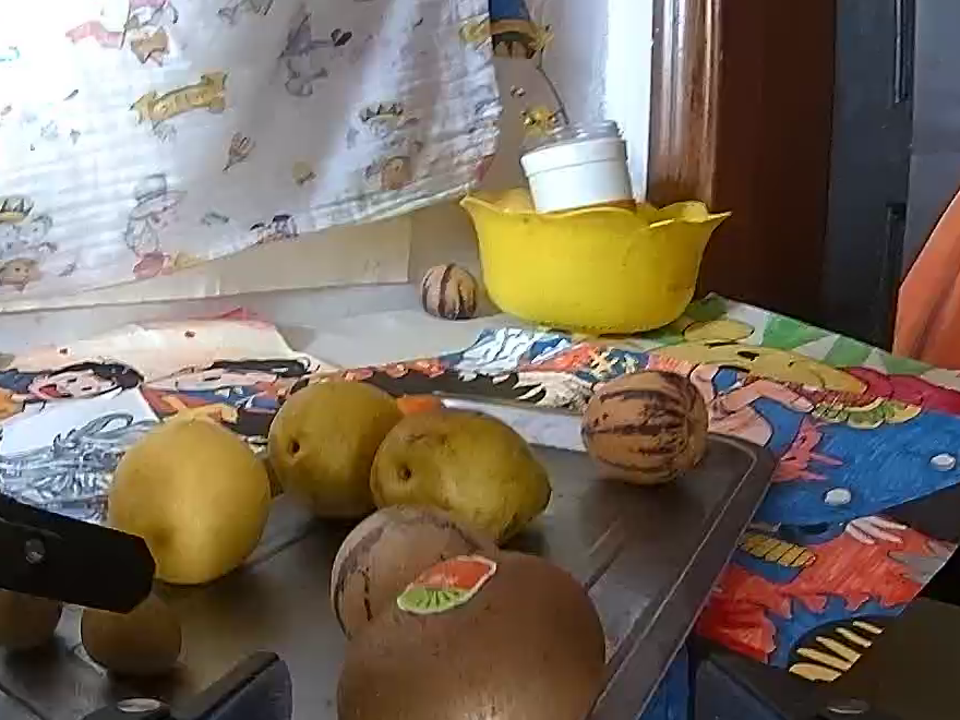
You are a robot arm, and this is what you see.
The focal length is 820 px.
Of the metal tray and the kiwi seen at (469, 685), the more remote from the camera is the metal tray.
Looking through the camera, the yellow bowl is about 574 mm away.
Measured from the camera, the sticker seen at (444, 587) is 165 mm away.
